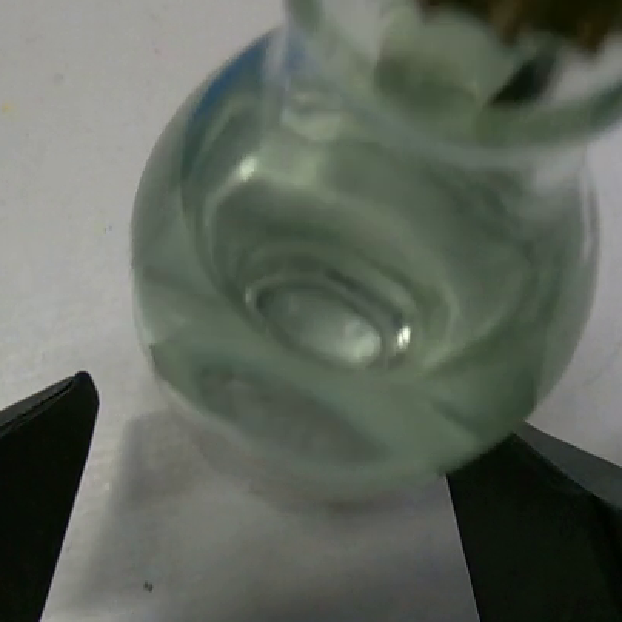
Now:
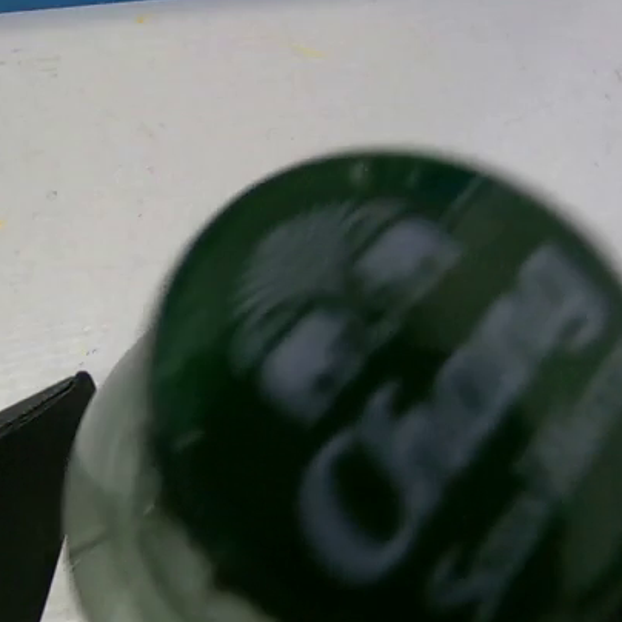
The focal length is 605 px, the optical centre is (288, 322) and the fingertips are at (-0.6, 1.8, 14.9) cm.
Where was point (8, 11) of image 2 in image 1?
out of view
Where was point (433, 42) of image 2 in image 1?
out of view
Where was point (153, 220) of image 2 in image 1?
[163, 102]
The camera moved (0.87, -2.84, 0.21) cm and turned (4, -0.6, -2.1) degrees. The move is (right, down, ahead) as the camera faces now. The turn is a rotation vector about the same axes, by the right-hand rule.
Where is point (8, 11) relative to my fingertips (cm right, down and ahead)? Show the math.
Same point in image 1: out of view, so can't triangulate
Estimated depth ≈ 24.5 cm
Right of the camera ≈ -11.5 cm
Down from the camera ≈ -12.8 cm
From the fingertips = (right, down, depth) − fingertips = (-11.5, -12.8, 24.5) − (-0.6, 1.8, 14.9) = (-10.9, -14.6, 9.6) cm
Between the fingers? no
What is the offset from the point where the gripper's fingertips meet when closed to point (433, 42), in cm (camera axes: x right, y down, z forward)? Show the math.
Same point in image 1: out of view, so can't triangulate
Estimated depth ≈ 26.0 cm
Right of the camera ≈ 6.3 cm
Down from the camera ≈ -12.2 cm
From the fingertips = (right, down, depth) − fingertips = (6.3, -12.2, 26.0) − (-0.6, 1.8, 14.9) = (6.9, -14.0, 11.1) cm
Between the fingers? no
